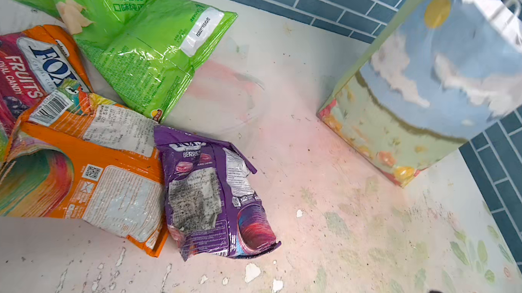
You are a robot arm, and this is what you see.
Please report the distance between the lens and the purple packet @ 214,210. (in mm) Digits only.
260
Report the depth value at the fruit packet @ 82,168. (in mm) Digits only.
224
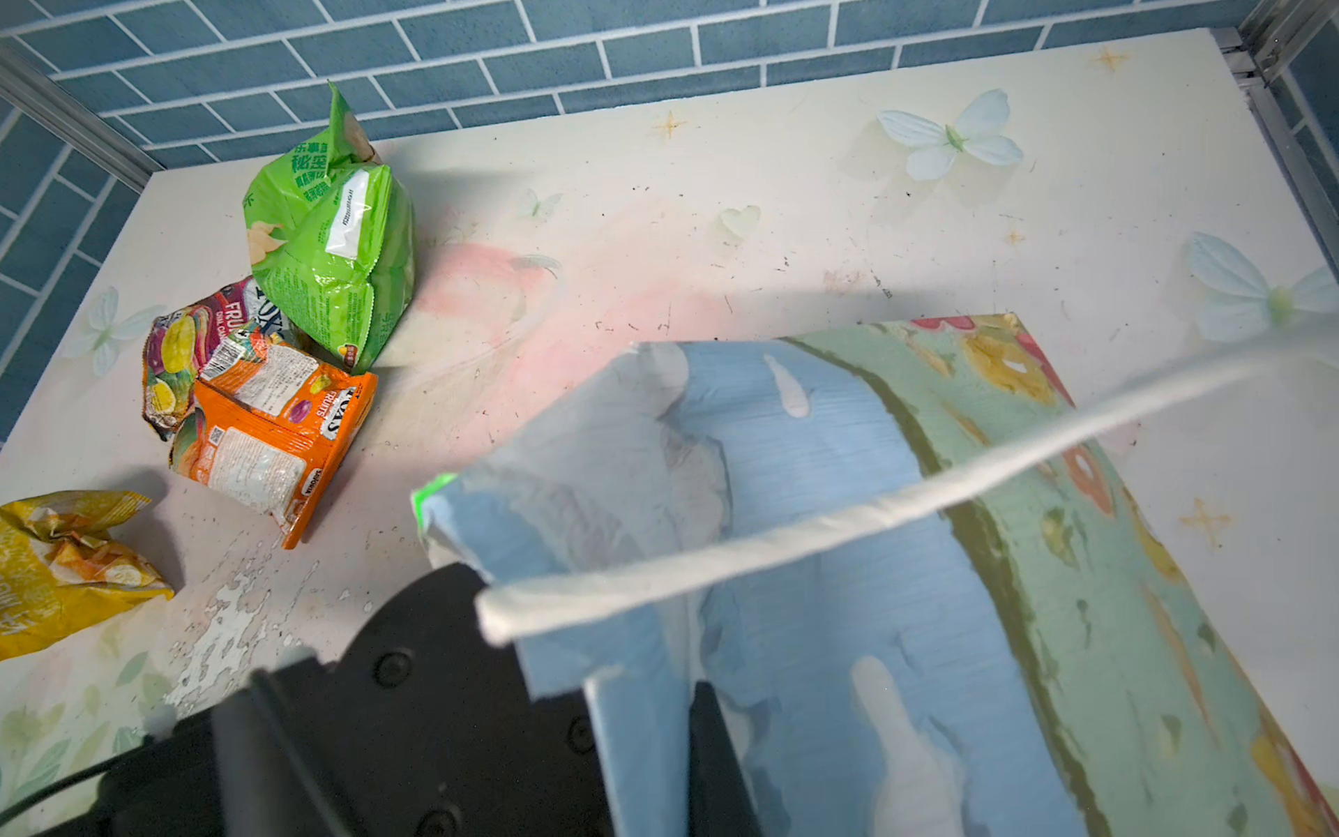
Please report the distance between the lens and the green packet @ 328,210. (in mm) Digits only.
352
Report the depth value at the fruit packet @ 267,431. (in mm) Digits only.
354
